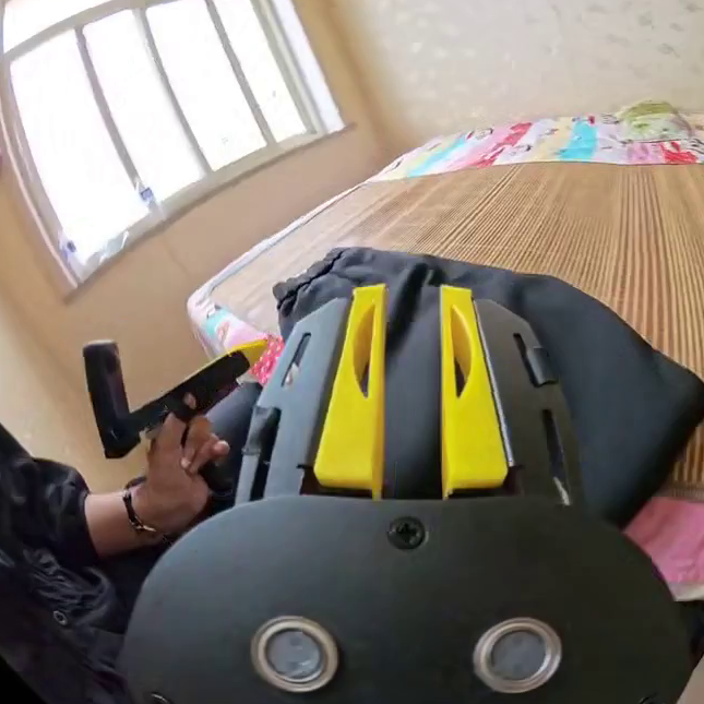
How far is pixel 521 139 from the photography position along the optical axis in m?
0.901

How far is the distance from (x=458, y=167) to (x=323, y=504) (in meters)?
1.138

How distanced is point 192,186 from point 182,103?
1.636 ft

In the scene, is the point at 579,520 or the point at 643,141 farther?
the point at 643,141

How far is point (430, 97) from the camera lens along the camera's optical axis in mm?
1307

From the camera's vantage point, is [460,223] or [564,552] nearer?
[564,552]

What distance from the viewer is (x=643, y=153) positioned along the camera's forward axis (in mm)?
449

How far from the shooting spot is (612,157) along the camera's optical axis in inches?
19.71

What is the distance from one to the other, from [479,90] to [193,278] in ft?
5.739

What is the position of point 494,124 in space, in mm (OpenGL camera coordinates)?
(726, 1191, -1184)

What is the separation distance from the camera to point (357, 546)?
0.161 ft

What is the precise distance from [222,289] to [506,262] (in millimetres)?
801

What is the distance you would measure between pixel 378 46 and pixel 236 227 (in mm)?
1401

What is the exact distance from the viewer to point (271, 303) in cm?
65.5

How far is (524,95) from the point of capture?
3.144ft

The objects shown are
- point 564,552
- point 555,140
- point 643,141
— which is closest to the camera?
point 564,552

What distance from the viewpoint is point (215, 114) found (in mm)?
1302

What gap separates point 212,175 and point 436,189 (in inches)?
49.37

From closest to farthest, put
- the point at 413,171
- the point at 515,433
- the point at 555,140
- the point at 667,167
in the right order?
the point at 515,433, the point at 667,167, the point at 555,140, the point at 413,171

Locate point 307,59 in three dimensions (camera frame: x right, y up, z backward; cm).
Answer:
(-38.2, 178.3, -133.9)

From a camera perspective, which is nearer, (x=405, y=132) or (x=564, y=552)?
(x=564, y=552)

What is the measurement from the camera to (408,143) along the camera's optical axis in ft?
5.392

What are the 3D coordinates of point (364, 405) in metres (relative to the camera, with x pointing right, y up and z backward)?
(0.003, -0.014, -0.077)
